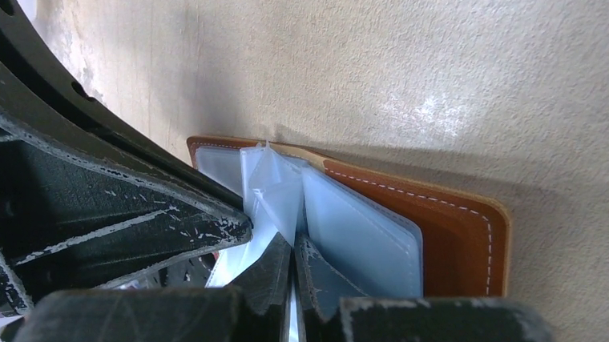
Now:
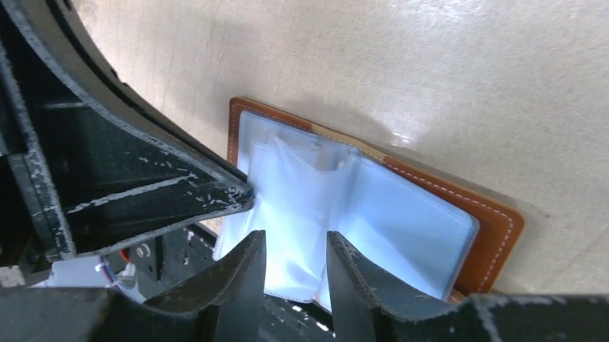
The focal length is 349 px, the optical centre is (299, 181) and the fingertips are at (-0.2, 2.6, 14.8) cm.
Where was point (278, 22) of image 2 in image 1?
[259, 4]
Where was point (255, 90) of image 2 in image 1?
[237, 95]
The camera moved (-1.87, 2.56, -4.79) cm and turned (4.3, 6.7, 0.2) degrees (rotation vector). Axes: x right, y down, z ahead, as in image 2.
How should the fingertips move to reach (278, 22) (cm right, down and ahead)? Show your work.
Match in image 1: (259, 4)
Lens distortion: small
With the camera's turn undone = (259, 4) rotated by (-4.3, -6.7, -0.2) degrees = (218, 33)
Parallax in x = 218 - 278 = -60 px
Pixels from centre = 218 - 299 = -81 px
Depth = (focal length * move right - pixels from centre * move ahead) / parallax = (349 * (-1.87) - (-81) * (-4.79)) / (-60) = (-652.63 - 387.99) / (-60) = -1040.62 / (-60) = 17.3 cm
Right of the camera = (x - centre x) * depth / focal length = (278 - 299) * 17.3 / 349 = -1.0 cm
Down from the camera = (y - centre y) * depth / focal length = (22 - 181) * 17.3 / 349 = -7.9 cm
Offset = (right, down, depth) - fingertips = (-1.0, -7.9, 17.3) - (-0.2, 2.6, 14.8) = (-0.8, -10.5, 2.5) cm
Would the fingertips close on that exact spot? no
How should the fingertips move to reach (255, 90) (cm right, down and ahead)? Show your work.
Match in image 1: (237, 95)
Lens distortion: small
With the camera's turn undone = (237, 95) rotated by (-4.3, -6.7, -0.2) degrees = (195, 121)
Parallax in x = 195 - 255 = -60 px
Pixels from centre = 195 - 299 = -104 px
Depth = (focal length * move right - pixels from centre * move ahead) / parallax = (349 * (-1.87) - (-104) * (-4.79)) / (-60) = (-652.63 - 498.16) / (-60) = -1150.79 / (-60) = 19.2 cm
Right of the camera = (x - centre x) * depth / focal length = (255 - 299) * 19.2 / 349 = -2.4 cm
Down from the camera = (y - centre y) * depth / focal length = (90 - 181) * 19.2 / 349 = -5.0 cm
Offset = (right, down, depth) - fingertips = (-2.4, -5.0, 19.2) - (-0.2, 2.6, 14.8) = (-2.2, -7.6, 4.4) cm
Would the fingertips close on that exact spot? no
